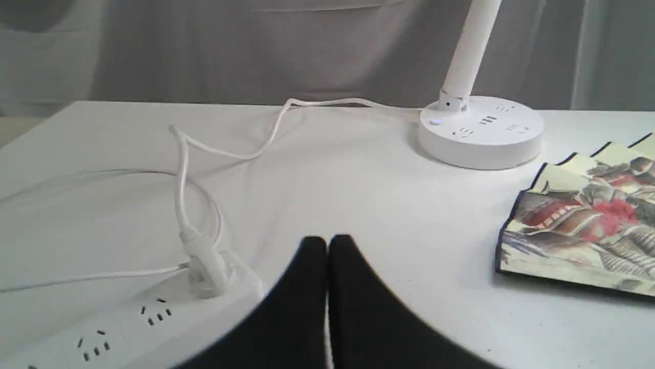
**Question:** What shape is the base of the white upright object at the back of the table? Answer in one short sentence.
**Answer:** The base is a round disc.

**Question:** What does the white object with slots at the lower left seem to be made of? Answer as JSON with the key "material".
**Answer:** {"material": "plastic"}

**Question:** Determine the distance from the white power strip at x=128, y=323 to the point at x=395, y=52. Report lengths in centimetres. Number only.
**Answer:** 104.2

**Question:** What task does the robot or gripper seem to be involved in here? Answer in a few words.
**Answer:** Plugging in or unplugging a cord

